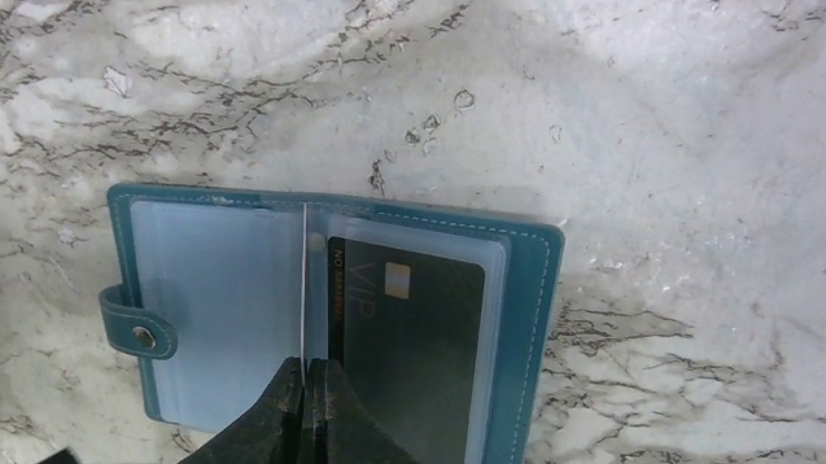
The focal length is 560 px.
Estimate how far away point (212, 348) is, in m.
0.21
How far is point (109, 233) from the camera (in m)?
0.22
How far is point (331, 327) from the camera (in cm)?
18.2
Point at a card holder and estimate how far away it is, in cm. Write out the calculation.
Location: (221, 306)
Edges: (102, 297), (542, 349)
Size in pixels = √((542 − 102)² + (349 − 297)²) = 443 px
Real size ≈ 15.9 cm
Depth = focal length × real size / size in pixels = 560 × 15.9 / 443 = 20.1 cm
